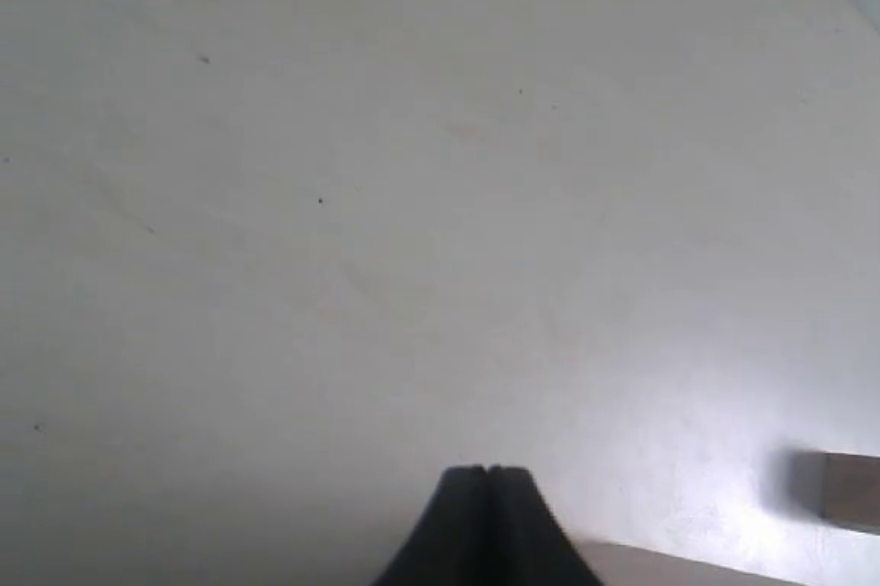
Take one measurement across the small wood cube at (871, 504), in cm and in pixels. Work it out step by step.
True span ≈ 4.2 cm
Edge pixels: (869, 531), (876, 456)
Apparent span = √((876 - 869)² + (531 - 456)²) = 75 px
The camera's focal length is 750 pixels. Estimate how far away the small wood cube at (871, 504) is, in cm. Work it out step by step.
Depth = focal length · true span / apparent span = 750 · 4.2 / 75 = 42.0 cm
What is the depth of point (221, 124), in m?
0.208
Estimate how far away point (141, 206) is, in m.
0.192
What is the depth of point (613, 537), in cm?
31.3
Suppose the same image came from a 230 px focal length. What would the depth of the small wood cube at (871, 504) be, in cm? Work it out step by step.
Depth = focal length · true span / apparent span = 230 · 4.2 / 75 = 12.9 cm
